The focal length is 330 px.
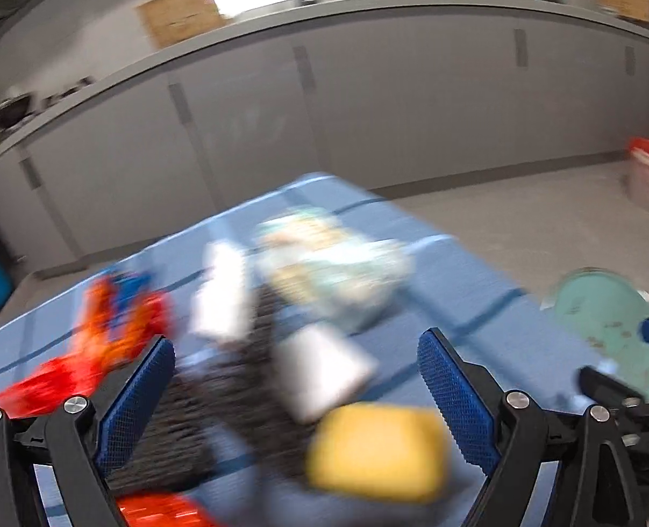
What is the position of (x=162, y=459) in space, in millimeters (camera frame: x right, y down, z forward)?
(-93, 120, 157)

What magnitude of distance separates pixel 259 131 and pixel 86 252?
3.385 ft

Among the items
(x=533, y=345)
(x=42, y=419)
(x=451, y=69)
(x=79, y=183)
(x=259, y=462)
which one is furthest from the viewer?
(x=79, y=183)

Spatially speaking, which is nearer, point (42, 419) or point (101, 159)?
point (42, 419)

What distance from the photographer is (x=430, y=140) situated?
112.5cm

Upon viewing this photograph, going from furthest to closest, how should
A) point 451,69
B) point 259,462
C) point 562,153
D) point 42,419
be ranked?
point 562,153 > point 451,69 > point 259,462 > point 42,419

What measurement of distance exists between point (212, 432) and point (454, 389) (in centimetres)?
18.9

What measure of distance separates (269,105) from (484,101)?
790 mm

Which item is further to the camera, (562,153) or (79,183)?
(562,153)

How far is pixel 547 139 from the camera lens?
1.133 meters

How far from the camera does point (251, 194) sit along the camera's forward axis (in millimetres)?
1205

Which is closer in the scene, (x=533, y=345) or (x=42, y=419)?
(x=42, y=419)

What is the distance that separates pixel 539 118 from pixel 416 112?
57.4 centimetres

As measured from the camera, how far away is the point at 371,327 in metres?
0.257

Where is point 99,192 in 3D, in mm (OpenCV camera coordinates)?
(-915, -283, 1115)

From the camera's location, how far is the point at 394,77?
0.968 metres

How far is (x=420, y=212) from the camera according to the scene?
1.200 meters

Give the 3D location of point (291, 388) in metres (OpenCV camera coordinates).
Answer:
(-0.020, 0.079, 0.199)

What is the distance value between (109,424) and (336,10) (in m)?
1.102

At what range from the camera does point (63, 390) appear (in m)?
0.147

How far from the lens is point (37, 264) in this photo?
130.4 centimetres

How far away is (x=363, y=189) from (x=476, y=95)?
1.882 ft

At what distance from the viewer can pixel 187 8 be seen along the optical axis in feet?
3.302
